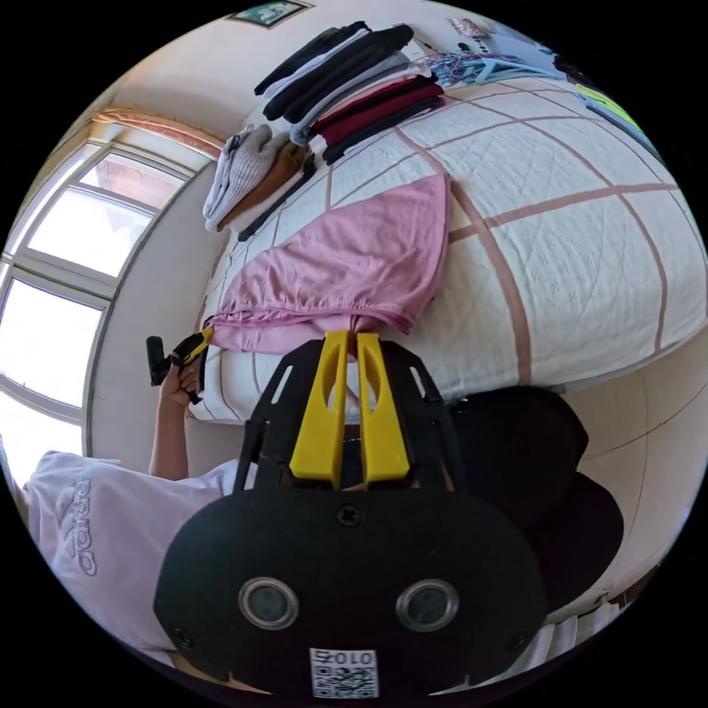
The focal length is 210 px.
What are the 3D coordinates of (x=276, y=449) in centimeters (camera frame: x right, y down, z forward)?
(-2.7, 3.0, 6.5)

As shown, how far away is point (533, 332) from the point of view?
0.128 meters

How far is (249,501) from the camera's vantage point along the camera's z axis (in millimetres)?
46

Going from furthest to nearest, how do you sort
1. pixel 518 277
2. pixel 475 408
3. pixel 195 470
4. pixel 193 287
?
pixel 193 287 > pixel 195 470 > pixel 475 408 > pixel 518 277

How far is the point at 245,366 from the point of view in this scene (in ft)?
1.215

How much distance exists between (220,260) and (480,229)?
1.179m

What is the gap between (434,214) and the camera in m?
0.158

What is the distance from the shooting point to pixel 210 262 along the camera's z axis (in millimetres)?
1033

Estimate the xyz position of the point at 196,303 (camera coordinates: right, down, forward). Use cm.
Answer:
(-90.5, -34.4, 96.0)

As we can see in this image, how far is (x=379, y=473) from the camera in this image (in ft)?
0.199

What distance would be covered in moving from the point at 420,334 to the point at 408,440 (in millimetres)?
132

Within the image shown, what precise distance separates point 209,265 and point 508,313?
4.854ft

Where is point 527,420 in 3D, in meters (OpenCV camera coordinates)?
(0.158, 0.052, 0.145)

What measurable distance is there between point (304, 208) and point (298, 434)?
49.3 centimetres

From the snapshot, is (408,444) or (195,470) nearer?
(408,444)

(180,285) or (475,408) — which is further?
(180,285)

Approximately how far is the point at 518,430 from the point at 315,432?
0.184m

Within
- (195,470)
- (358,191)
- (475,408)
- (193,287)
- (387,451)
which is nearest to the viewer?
(387,451)

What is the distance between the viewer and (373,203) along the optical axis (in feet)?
0.663

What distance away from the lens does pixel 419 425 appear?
7.3 centimetres

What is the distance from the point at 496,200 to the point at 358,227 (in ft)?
0.509

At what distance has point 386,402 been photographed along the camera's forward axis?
0.081 metres

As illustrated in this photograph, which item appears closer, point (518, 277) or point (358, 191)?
point (518, 277)
